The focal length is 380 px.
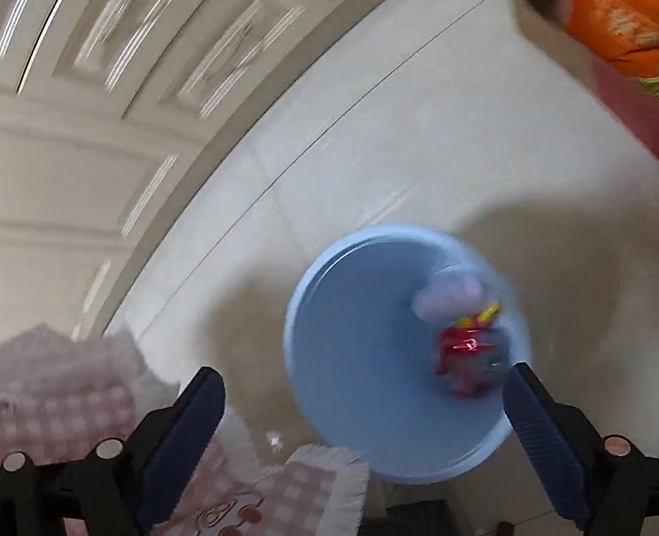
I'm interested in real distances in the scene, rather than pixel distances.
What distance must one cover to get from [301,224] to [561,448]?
697mm

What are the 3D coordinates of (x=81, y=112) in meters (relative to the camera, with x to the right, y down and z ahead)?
(-0.457, -0.275, 0.543)

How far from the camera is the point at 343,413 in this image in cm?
41.1

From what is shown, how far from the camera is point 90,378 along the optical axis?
1.035ft

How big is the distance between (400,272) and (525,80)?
0.38 metres

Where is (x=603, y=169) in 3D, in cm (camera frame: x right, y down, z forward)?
(39.6, -14.6, 43.8)

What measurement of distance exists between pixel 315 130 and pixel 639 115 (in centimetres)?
58.1

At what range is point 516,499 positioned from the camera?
19.40 inches

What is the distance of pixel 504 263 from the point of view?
1.733 feet

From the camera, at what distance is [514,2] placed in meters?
0.36

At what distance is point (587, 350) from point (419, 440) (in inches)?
11.29

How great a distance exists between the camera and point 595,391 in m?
0.44

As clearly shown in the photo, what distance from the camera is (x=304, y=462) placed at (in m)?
0.32

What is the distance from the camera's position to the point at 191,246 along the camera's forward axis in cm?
95.2

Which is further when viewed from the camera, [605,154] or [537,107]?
[537,107]

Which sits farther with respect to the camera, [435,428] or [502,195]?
[502,195]

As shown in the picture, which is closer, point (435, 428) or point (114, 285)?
point (435, 428)
